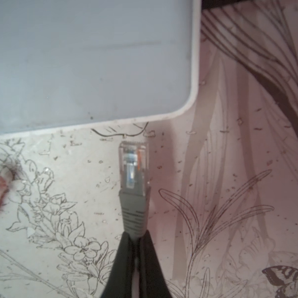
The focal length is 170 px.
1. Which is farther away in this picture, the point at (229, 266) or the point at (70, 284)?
The point at (229, 266).
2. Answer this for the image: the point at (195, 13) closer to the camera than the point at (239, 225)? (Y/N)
Y.
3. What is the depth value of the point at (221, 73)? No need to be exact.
3 in.
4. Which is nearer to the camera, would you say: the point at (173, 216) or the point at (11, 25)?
The point at (11, 25).
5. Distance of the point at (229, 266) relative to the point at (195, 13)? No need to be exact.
7 in.
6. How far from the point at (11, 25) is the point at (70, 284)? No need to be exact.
6 in.
